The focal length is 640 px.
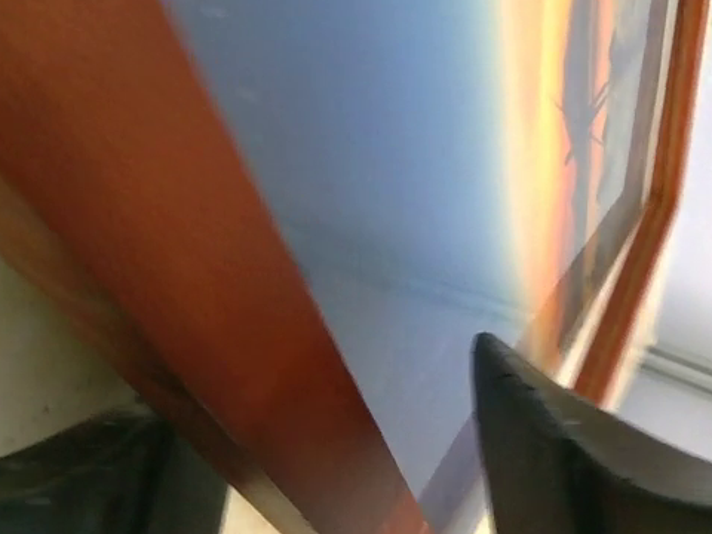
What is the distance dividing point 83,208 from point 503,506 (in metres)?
0.10

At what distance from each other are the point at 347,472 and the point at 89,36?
91 mm

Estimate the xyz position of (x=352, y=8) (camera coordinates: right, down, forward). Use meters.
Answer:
(-0.001, -0.055, 0.136)

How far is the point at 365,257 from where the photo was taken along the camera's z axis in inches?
6.62

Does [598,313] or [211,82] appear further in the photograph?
[598,313]

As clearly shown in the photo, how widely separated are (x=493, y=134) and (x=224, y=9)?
0.390 ft

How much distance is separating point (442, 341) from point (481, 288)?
0.095ft

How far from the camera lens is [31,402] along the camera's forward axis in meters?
0.11

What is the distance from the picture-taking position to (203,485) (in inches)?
4.91

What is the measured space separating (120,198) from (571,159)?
23.6 centimetres

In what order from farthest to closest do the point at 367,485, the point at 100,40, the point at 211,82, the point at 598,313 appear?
the point at 598,313 > the point at 367,485 > the point at 211,82 > the point at 100,40

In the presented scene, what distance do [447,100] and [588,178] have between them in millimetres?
152

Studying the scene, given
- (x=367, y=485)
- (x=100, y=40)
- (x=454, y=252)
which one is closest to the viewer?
(x=100, y=40)

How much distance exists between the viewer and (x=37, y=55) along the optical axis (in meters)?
0.06

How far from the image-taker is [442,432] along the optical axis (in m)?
0.24

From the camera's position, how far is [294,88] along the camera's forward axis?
129 millimetres

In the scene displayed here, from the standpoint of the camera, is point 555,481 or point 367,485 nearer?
point 555,481

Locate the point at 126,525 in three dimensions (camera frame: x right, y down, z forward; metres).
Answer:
(-0.030, 0.034, 0.086)

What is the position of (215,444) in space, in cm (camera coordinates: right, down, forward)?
(-2.2, 2.8, 10.3)

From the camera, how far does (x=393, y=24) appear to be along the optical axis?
0.15m

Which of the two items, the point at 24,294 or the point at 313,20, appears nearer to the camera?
the point at 24,294

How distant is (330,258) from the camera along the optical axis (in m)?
0.15

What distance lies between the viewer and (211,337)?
89 millimetres
